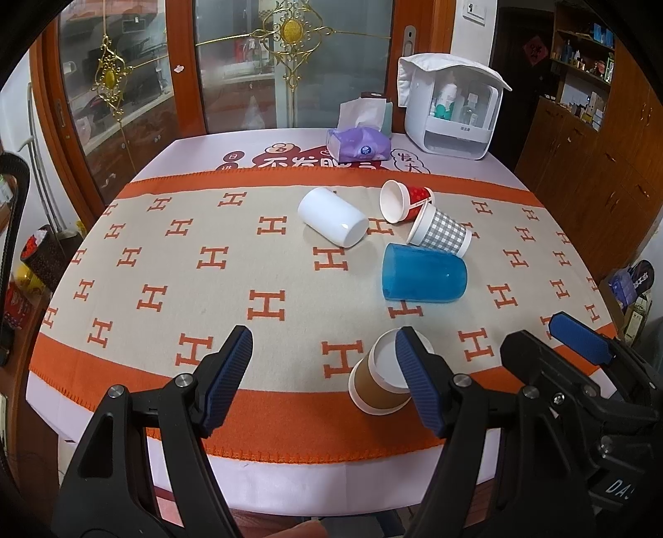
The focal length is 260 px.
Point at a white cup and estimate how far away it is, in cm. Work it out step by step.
Pixel: (325, 212)
Endpoints: (304, 197), (361, 237)
Span in pixels = √((361 − 304)² + (237 − 197)²) = 70 px
Actual span ≈ 10.6 cm
Depth = focal length × actual span ÷ span in pixels = 260 × 10.6 ÷ 70 = 39.4 cm
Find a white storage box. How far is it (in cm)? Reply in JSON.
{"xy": [422, 73], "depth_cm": 51.4}
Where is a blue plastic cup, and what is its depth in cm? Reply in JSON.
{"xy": [415, 273], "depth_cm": 28.7}
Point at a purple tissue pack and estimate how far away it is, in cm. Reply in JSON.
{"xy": [355, 144], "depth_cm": 55.0}
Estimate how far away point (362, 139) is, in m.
0.552
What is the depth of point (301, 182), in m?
0.505
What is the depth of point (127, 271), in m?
0.333
